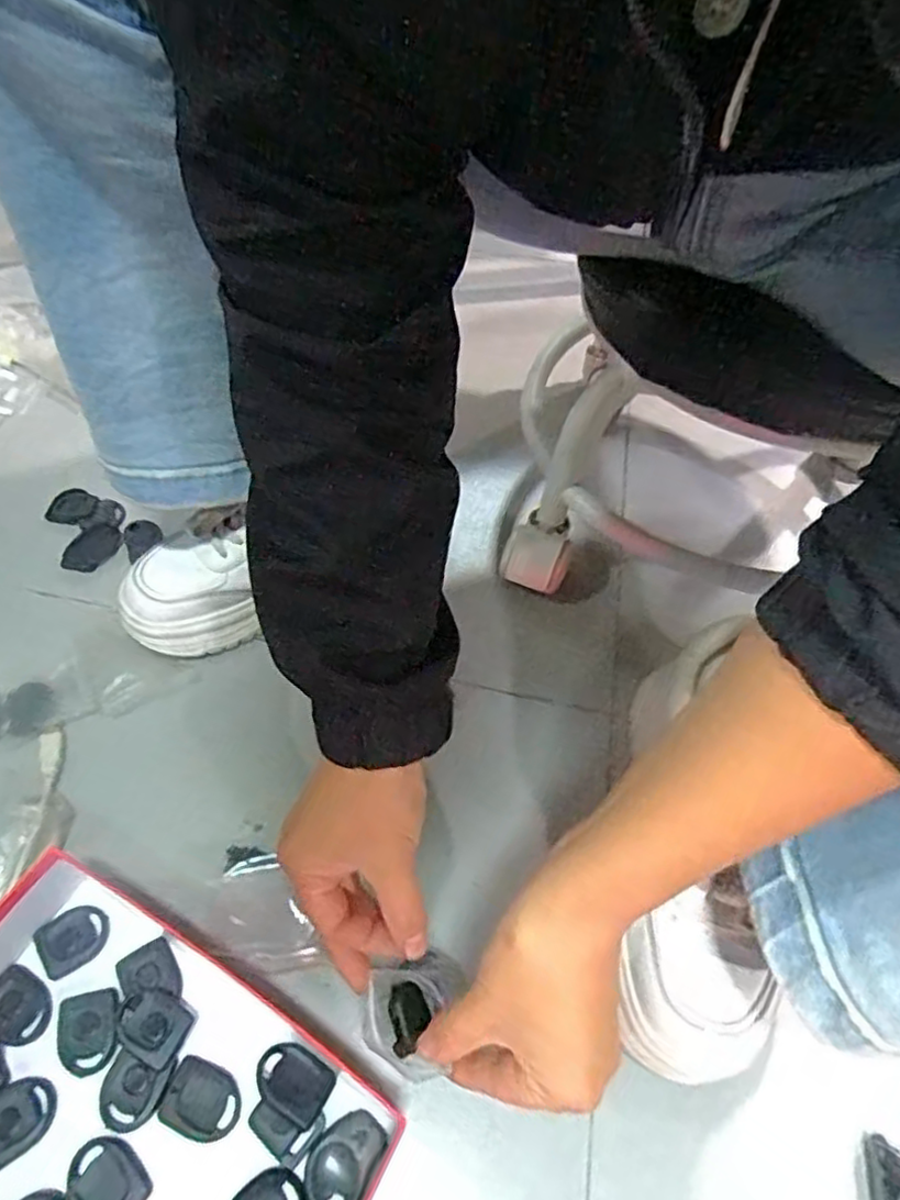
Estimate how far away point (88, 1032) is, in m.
0.381
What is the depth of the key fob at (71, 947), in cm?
41.2
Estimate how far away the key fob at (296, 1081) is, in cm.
37.2
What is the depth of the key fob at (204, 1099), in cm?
36.6
